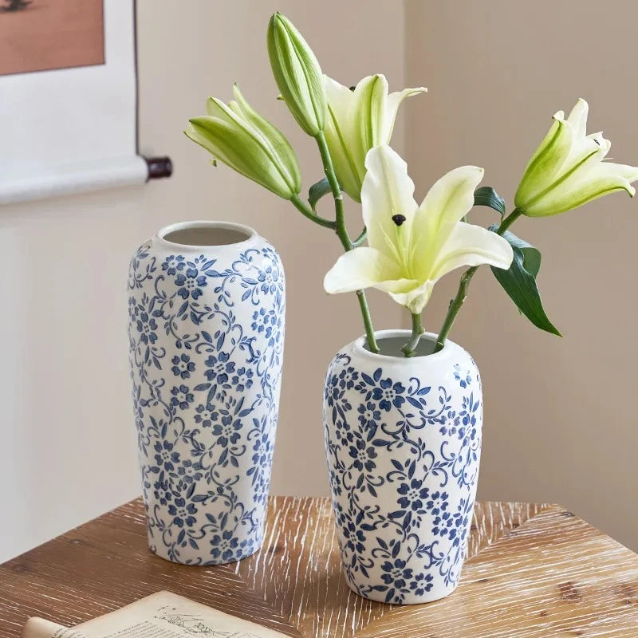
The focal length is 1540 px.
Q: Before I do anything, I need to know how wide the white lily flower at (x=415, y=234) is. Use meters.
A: Probably around 0.14 m.
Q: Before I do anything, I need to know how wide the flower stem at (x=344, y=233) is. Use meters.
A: Probably around 0.01 m.
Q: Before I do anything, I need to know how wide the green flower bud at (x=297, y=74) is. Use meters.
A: Probably around 0.04 m.
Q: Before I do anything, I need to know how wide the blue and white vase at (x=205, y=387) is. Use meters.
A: Probably around 0.14 m.
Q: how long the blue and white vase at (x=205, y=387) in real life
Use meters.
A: Approximately 0.32 m.
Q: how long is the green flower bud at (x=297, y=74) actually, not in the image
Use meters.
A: Looks like 0.11 m.
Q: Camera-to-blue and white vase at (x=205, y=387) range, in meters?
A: Depth: 1.43 m.
